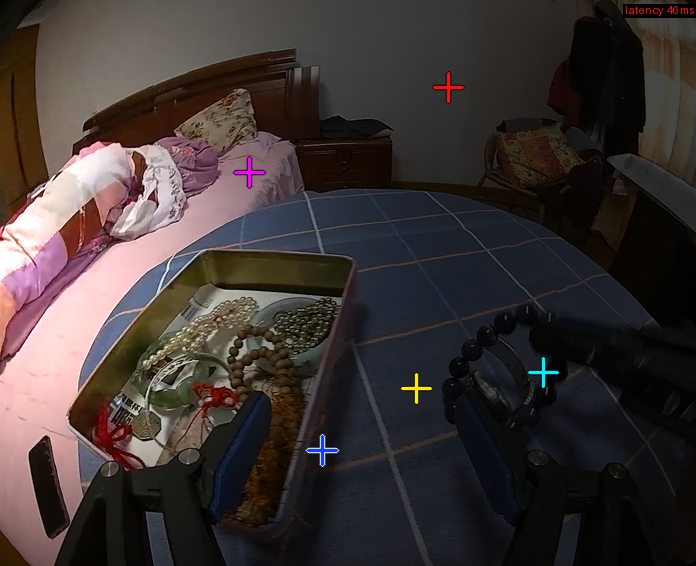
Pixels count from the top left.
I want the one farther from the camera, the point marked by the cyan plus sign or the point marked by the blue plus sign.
The farther one is the point marked by the cyan plus sign.
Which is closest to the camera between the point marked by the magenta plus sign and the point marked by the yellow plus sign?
The point marked by the yellow plus sign, I think.
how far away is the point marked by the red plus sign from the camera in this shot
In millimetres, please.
Somewhere near 1647 mm.
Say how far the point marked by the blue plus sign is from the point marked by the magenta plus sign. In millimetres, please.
Approximately 1234 mm.
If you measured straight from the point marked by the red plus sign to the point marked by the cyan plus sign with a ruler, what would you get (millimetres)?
Best guess: 2082 mm.
